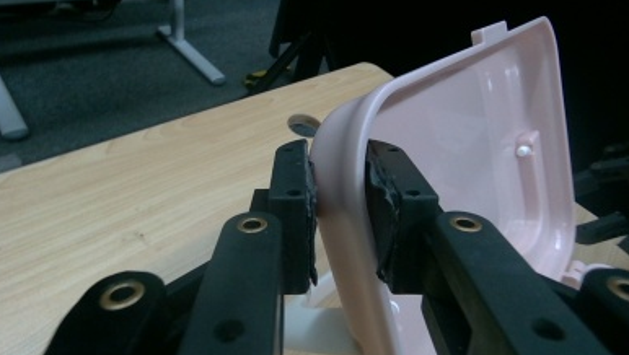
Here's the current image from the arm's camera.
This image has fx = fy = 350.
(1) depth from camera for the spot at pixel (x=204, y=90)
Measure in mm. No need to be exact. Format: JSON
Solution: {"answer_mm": 1547}
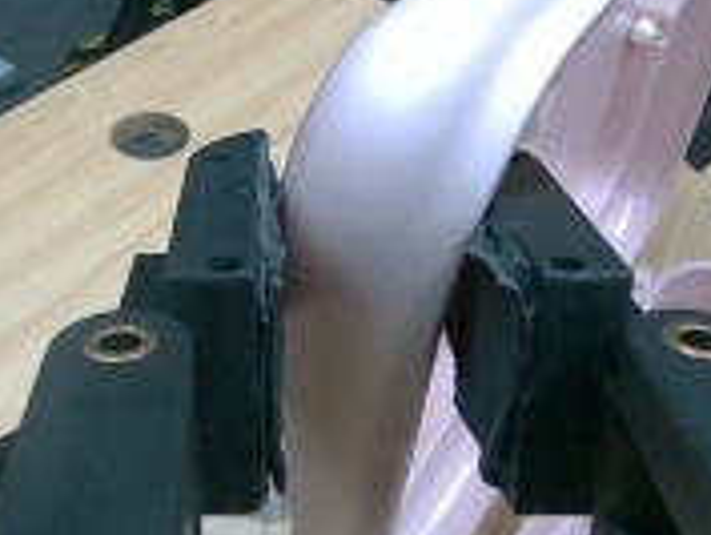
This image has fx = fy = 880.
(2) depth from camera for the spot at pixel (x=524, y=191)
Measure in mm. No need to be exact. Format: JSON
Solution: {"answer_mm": 99}
